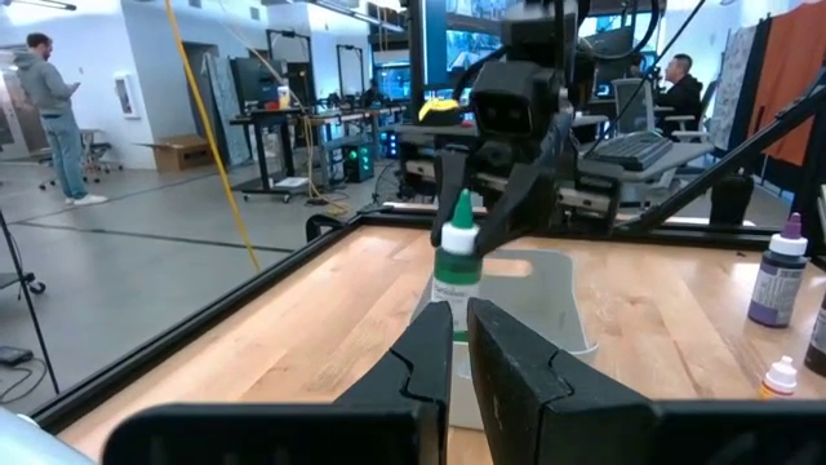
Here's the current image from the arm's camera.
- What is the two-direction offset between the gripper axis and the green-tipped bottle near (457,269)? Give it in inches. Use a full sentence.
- The sideways and vertical offset from the gripper's axis to the green-tipped bottle near (457,269) is 0.7 in to the right and 2.4 in down.
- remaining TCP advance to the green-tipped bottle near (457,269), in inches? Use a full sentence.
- The along-axis distance from the fingertips to the green-tipped bottle near (457,269) works out to 6.4 in.
